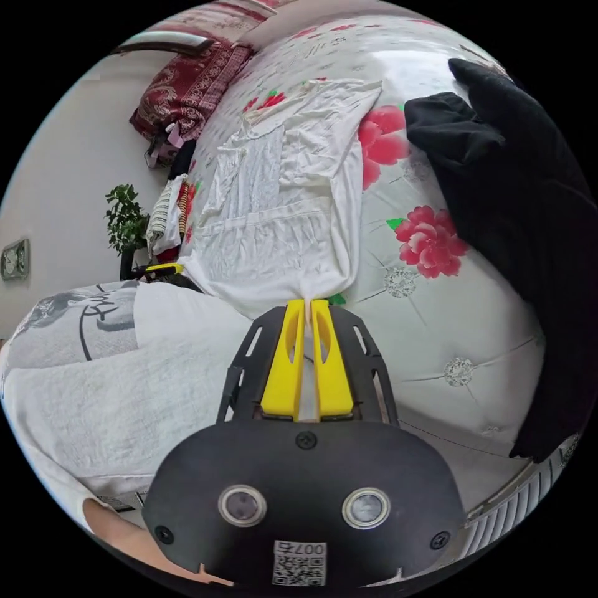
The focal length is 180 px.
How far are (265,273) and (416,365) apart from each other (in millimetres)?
274

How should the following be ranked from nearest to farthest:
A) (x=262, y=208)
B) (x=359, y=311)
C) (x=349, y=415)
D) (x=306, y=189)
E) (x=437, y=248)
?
(x=349, y=415) → (x=437, y=248) → (x=359, y=311) → (x=306, y=189) → (x=262, y=208)

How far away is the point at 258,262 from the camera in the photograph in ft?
1.075

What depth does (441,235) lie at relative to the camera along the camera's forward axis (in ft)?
0.474

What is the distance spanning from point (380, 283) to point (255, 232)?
10.43 inches

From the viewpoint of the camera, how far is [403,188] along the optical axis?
16.4cm

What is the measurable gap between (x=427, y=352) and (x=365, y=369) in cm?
14.6

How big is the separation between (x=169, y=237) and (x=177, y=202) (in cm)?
19.5

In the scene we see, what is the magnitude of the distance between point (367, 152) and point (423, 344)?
0.871ft

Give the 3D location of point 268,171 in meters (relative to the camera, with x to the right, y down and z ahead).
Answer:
(-0.060, -0.285, 0.311)

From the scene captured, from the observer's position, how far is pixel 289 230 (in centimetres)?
28.1

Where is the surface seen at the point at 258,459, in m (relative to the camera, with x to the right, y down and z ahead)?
(-0.011, 0.045, 0.039)

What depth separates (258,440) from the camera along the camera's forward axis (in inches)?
1.72

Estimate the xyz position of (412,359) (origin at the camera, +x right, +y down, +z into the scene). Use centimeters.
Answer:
(13.2, 6.2, 16.9)

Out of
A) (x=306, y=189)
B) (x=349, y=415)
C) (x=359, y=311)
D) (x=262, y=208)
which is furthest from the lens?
(x=262, y=208)

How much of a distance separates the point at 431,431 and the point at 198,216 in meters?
0.861

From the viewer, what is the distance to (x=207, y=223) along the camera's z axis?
0.505 m

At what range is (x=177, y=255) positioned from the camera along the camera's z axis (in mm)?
736

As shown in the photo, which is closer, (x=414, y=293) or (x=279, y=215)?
(x=414, y=293)

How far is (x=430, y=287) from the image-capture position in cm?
15.7

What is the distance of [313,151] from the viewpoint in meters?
0.235

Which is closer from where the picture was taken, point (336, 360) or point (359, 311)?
point (336, 360)

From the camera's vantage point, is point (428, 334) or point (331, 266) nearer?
point (428, 334)
